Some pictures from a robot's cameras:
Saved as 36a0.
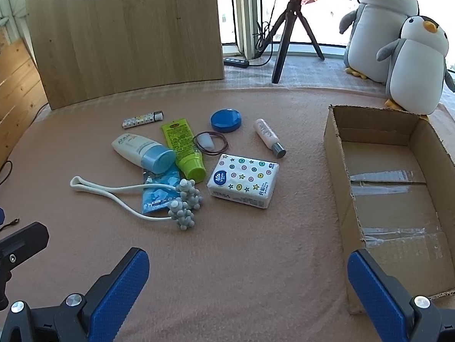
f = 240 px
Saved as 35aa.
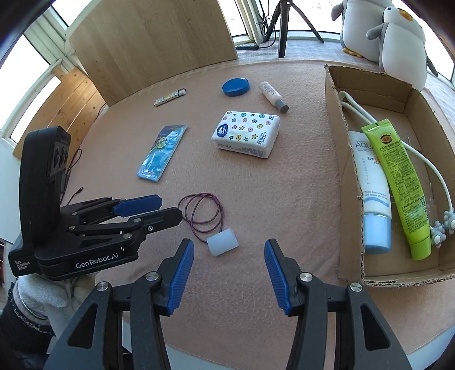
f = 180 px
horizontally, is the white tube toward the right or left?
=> right
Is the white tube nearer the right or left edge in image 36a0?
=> left
